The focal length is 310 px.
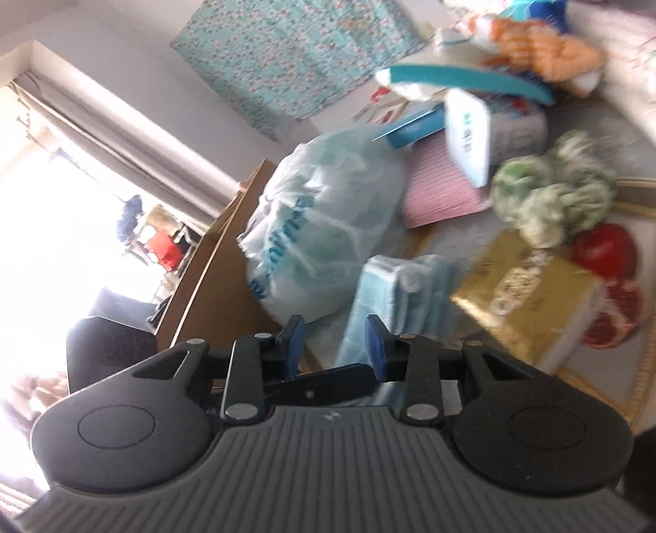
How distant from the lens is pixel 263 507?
0.035 m

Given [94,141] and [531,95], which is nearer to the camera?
[531,95]

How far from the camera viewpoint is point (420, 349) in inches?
3.38

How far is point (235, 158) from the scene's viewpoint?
1823 mm

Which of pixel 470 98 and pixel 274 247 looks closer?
pixel 470 98

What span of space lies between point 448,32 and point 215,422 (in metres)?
0.259

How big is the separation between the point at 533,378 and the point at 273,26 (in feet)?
6.235

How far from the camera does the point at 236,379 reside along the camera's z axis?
6.8 centimetres

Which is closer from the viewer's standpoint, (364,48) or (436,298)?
(436,298)

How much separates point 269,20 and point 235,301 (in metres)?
1.706

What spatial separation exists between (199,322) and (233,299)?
5.7cm

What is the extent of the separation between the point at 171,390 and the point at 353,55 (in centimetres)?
182.8

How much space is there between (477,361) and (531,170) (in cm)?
15.4

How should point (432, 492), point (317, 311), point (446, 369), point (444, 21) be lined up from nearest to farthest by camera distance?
1. point (432, 492)
2. point (446, 369)
3. point (317, 311)
4. point (444, 21)

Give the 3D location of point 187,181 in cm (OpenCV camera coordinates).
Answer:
(-95.6, -50.6, 179.4)

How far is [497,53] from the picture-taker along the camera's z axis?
0.158m

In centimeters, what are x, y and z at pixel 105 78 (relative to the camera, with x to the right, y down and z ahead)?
(-142.5, -112.2, 124.1)

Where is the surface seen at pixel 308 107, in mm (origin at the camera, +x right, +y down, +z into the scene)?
(-157, -909, 1678)

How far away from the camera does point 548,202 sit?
14.3 cm

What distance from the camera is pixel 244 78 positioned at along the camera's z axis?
5.104 feet

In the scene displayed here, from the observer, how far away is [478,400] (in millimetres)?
59

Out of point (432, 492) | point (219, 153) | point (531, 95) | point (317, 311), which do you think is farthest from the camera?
point (219, 153)

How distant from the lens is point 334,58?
147.4 centimetres
